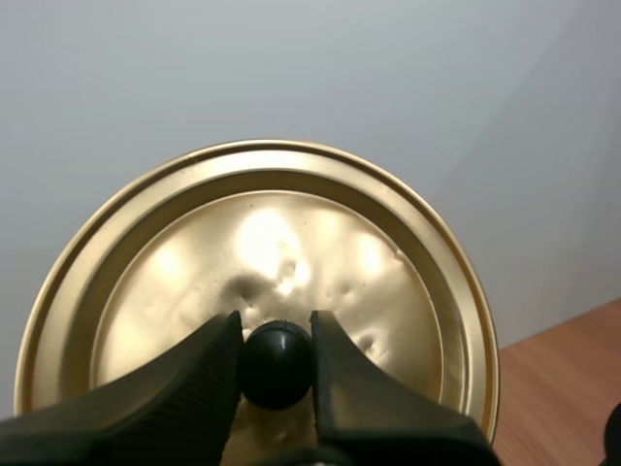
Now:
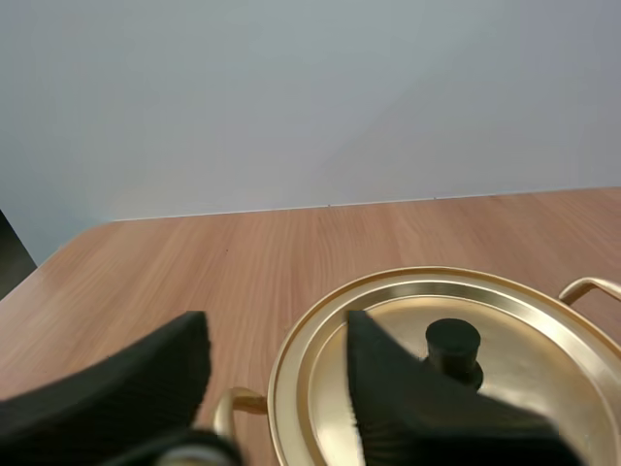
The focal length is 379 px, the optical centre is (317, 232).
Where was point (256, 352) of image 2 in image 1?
out of view
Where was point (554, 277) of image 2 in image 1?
out of view
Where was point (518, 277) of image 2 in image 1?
out of view
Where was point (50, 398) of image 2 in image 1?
on the gripper
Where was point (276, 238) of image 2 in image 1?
out of view
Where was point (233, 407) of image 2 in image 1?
out of view
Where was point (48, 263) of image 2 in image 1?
out of view
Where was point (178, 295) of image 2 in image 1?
out of view
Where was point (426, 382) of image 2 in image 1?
on the gripper
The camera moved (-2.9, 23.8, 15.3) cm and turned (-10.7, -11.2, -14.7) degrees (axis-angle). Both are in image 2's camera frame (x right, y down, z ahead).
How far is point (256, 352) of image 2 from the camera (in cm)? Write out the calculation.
In image 1: out of view, so can't triangulate
Depth ≈ 29.3 cm
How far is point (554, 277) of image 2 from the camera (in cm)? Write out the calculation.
In image 1: out of view, so can't triangulate
Depth ≈ 33.7 cm
